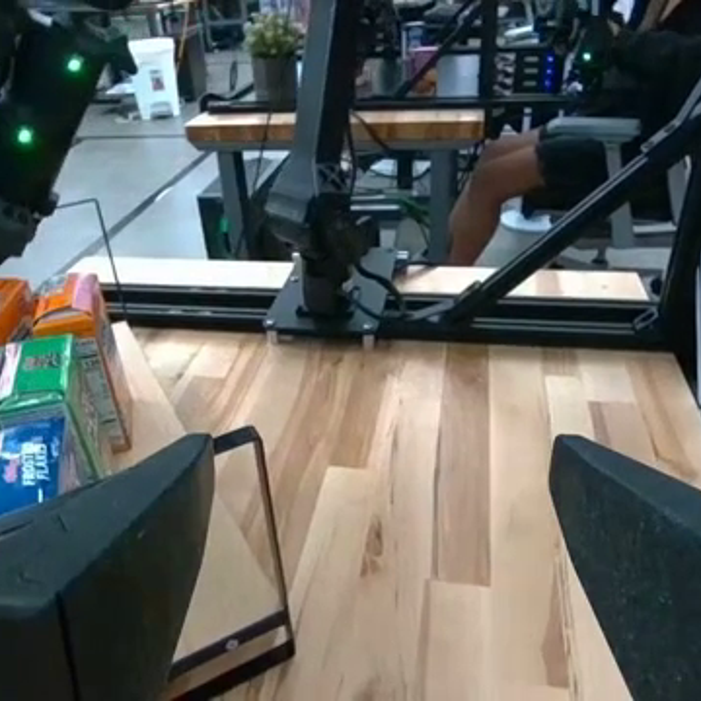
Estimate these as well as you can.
Pulling the blue cereal box seen at (32,468) to centre it in the picture: is the leading edge its right or left side?

right

On a centred gripper, which side is a bumper pad against the green cereal box seen at (41,388) least needed, left or right?

right

In photo terms, if a rope tied to the green cereal box seen at (41,388) is pulled rightwards, does the green cereal box seen at (41,388) move away from the centre or toward the centre?

toward the centre

